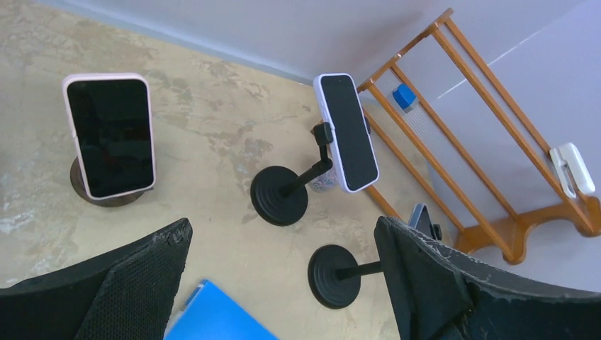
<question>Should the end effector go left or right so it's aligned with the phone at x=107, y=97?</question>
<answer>left</answer>
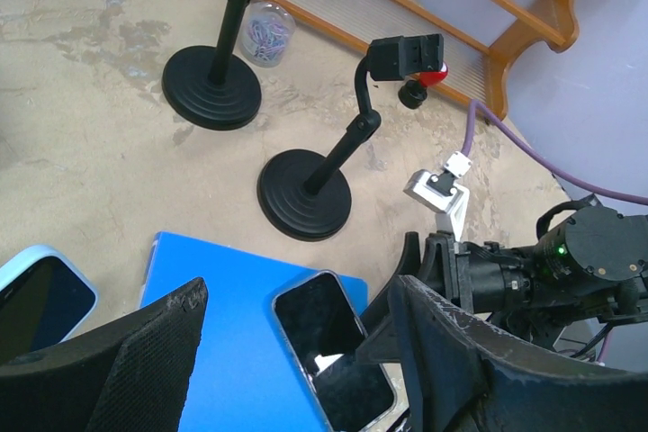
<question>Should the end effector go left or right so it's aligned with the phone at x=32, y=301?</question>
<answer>left</answer>
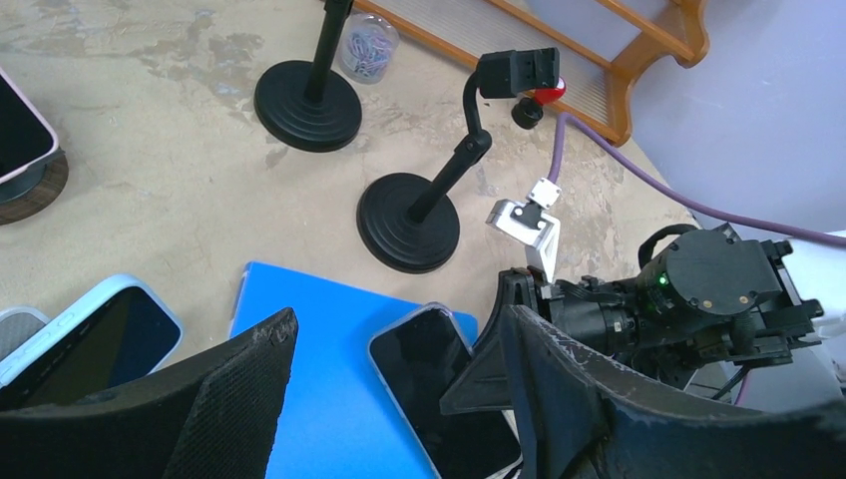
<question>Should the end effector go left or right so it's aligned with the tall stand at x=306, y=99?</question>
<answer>left</answer>
